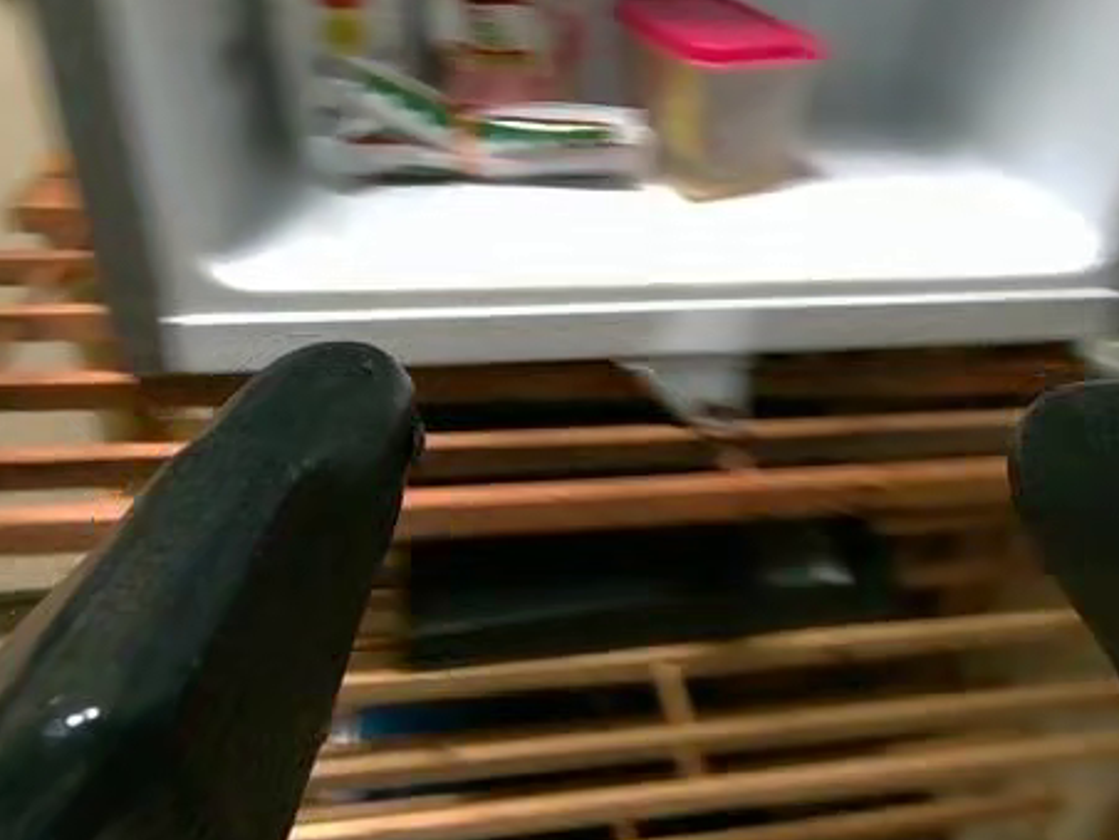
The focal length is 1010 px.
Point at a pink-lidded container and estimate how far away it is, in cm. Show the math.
Position in the image: (719, 78)
Endpoints: (641, 96), (809, 88)
Size in pixels = √((809 − 641)² + (96 − 88)²) = 168 px
True size ≈ 7.2 cm
Depth = focal length × true size ÷ size in pixels = 1010 × 7.2 ÷ 168 = 43.3 cm
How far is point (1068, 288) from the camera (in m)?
0.42
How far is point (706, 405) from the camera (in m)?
0.38
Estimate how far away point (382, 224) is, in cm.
39.4
